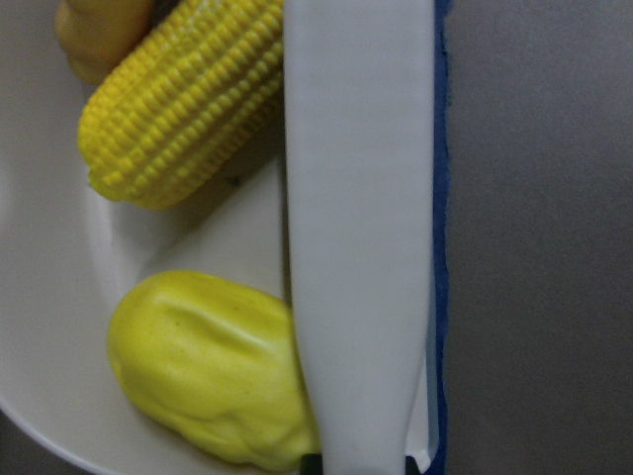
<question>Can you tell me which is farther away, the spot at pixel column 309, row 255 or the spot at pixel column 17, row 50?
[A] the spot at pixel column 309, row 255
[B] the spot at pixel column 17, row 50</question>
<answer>B</answer>
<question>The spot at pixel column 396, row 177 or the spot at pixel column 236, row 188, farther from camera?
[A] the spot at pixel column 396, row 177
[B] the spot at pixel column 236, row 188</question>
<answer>B</answer>
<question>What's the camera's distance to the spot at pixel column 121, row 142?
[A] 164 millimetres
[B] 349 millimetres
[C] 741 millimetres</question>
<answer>A</answer>
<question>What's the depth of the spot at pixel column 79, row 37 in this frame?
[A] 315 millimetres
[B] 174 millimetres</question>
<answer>B</answer>
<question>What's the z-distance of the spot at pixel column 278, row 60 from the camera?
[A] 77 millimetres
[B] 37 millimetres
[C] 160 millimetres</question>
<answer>C</answer>
